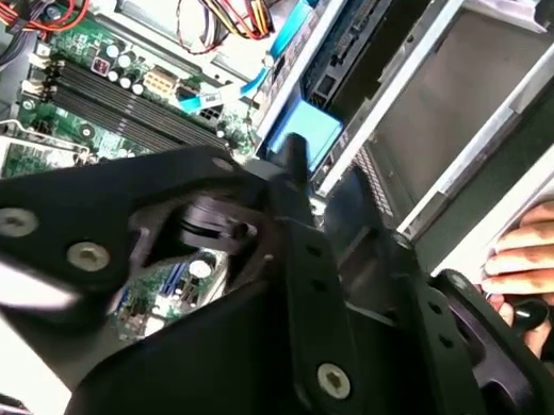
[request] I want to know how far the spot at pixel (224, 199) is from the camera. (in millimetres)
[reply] 106 mm
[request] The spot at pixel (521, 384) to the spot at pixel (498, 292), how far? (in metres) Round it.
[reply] 0.35 m
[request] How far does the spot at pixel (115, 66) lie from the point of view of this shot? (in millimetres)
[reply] 305 mm
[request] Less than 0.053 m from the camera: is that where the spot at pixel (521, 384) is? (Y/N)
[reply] N
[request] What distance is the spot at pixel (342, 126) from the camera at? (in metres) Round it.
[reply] 0.18 m
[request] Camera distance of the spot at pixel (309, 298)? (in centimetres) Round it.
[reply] 8 cm
